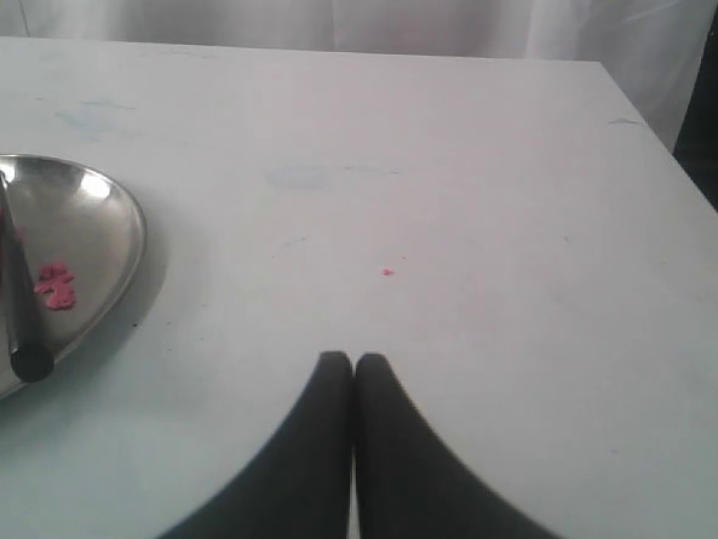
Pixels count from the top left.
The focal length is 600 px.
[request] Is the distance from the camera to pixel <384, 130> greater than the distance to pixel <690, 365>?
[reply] yep
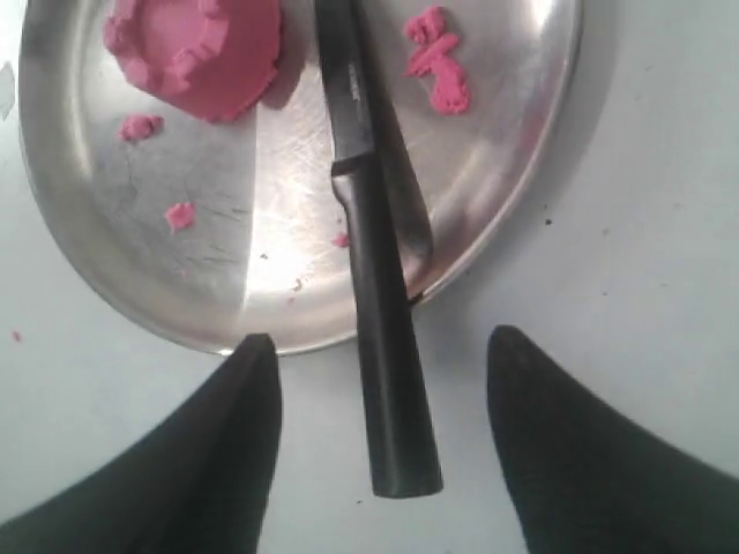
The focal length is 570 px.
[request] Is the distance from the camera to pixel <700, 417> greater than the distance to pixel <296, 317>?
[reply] nope
